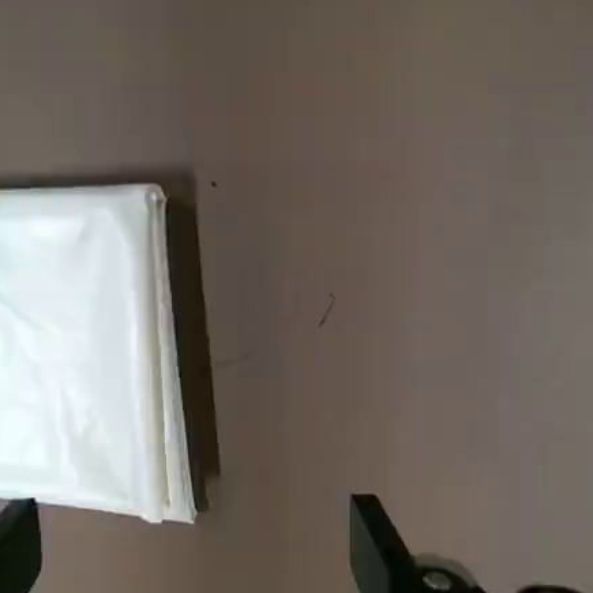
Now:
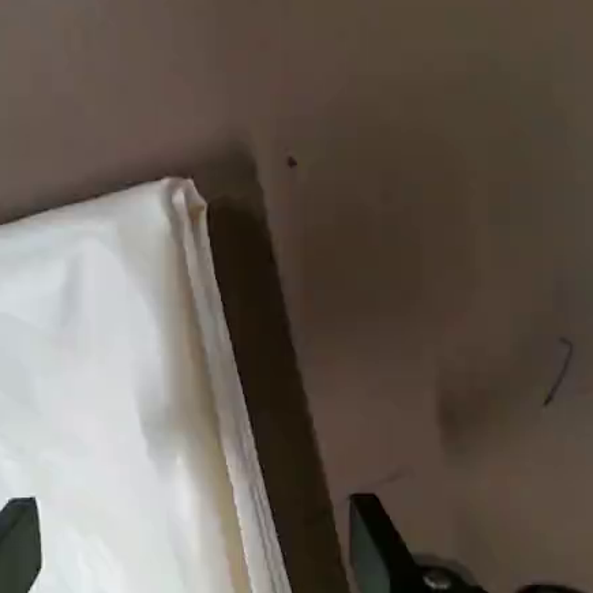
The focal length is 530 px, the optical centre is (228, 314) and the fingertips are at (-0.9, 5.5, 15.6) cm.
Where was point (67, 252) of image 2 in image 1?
[85, 213]
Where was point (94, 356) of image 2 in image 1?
[92, 273]
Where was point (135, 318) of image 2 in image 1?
[119, 255]
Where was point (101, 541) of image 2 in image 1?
[75, 379]
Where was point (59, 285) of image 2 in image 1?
[77, 230]
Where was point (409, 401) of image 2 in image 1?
[254, 315]
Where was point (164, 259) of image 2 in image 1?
[139, 225]
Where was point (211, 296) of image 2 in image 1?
[161, 247]
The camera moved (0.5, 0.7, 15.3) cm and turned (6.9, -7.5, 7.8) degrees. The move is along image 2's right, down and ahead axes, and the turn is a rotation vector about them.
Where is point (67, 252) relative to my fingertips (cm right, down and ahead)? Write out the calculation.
Same point in image 1: (85, 213)
Lens distortion: small
With the camera's turn undone = (85, 213) rotated by (-6.9, 7.5, -7.8) degrees = (151, 294)
Parallax in x = 151 − 67 = 84 px
Pixels from centre = 151 − 228 = -77 px
Depth = (focal length × move right − pixels from centre × move ahead) / parallax = (530 × 0.5 − (-77) × 15.3) / 84 = (265 − (-1178.1)) / 84 = 1443.1 / 84 = 17.2 cm
Right of the camera = (x − centre x) × depth / focal length = (67 − 228) × 17.2 / 530 = -5.2 cm
Down from the camera = (y − centre y) × depth / focal length = (252 − 314) × 17.2 / 530 = -2.0 cm
From the fingertips = (right, down, depth) − fingertips = (-5.2, -2.0, 17.2) − (-0.9, 5.5, 15.6) = (-4.3, -7.5, 1.6) cm
Between the fingers? no
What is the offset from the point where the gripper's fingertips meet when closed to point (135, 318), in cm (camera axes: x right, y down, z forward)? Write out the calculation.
Same point in image 1: (119, 255)
Lens distortion: small
With the camera's turn undone = (119, 255) rotated by (-6.9, 7.5, -7.8) degrees = (188, 330)
Parallax in x = 188 − 135 = 53 px
Pixels from centre = 188 − 228 = -40 px
Depth = (focal length × move right − pixels from centre × move ahead) / parallax = (530 × 0.5 − (-40) × 15.3) / 53 = (265 − (-612)) / 53 = 877 / 53 = 16.5 cm
Right of the camera = (x − centre x) × depth / focal length = (135 − 228) × 16.5 / 530 = -2.9 cm
Down from the camera = (y − centre y) × depth / focal length = (318 − 314) × 16.5 / 530 = 0.1 cm
From the fingertips = (right, down, depth) − fingertips = (-2.9, 0.1, 16.5) − (-0.9, 5.5, 15.6) = (-2.0, -5.4, 0.9) cm
Between the fingers? no
